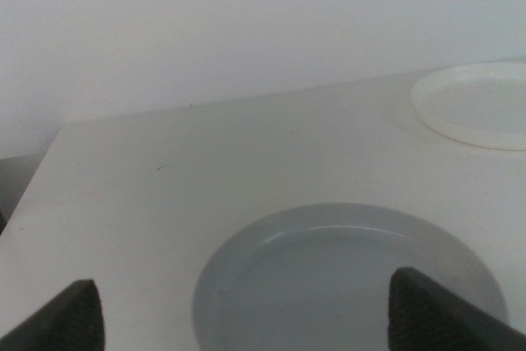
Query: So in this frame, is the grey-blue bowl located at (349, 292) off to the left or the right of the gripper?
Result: right
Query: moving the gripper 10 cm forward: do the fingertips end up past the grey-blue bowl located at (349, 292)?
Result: no
